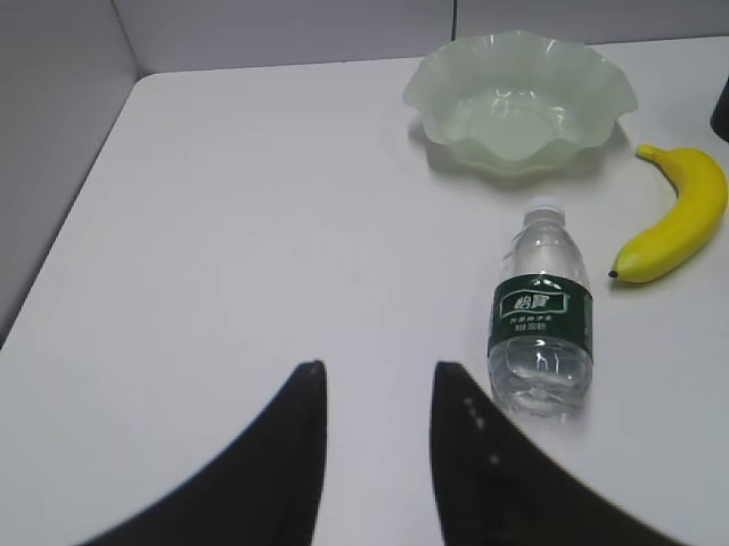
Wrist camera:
Input: Find the left/right offset of the bottle at pixel (540, 340) relative to the tips of the gripper.
Output: 0.106 m right
Input: How far should I advance the hand so its fingertips are level with the bottle at pixel (540, 340)?
Output: 0.209 m
